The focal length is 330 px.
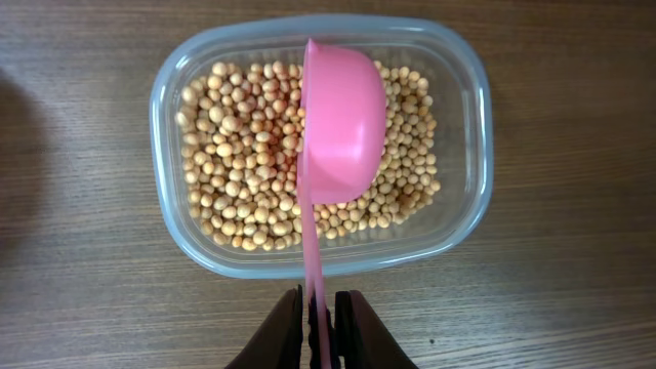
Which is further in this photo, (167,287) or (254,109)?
(167,287)

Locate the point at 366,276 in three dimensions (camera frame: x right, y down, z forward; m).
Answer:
(0.030, 0.066, 0.239)

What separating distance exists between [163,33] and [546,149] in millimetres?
281

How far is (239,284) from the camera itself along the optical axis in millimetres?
227

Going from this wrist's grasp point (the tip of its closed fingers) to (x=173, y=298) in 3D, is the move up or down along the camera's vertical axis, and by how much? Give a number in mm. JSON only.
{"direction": "down", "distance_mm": 42}

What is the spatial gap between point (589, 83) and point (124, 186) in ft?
1.12

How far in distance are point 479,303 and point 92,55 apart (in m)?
0.32

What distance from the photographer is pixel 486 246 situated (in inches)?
9.80

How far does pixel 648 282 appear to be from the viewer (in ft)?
0.89

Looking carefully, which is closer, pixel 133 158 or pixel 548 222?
pixel 133 158

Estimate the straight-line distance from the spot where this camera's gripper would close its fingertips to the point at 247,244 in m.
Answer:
0.08

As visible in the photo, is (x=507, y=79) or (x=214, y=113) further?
(x=507, y=79)

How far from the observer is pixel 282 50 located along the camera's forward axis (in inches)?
6.24

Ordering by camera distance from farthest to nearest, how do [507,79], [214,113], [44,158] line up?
1. [507,79]
2. [44,158]
3. [214,113]

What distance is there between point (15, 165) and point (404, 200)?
239 mm

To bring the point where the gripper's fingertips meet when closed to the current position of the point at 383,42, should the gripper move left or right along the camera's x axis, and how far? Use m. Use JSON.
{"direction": "right", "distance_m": 0.029}

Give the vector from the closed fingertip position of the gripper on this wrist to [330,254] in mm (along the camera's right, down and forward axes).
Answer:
(3, 0, 68)

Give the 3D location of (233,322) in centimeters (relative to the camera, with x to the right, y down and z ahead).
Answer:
(-6.3, 9.6, 22.9)

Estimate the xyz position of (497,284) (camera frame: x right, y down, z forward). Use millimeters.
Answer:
(133, 77, 253)

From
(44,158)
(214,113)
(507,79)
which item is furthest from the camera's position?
(507,79)

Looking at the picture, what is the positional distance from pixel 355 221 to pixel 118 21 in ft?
0.62

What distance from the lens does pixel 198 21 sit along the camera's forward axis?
0.687 ft

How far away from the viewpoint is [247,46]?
151 millimetres

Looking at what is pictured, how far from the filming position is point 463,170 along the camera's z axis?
0.574ft

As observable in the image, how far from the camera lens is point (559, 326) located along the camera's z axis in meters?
0.26

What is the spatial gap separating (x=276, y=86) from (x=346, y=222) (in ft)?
0.27

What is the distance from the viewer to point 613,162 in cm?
25.7
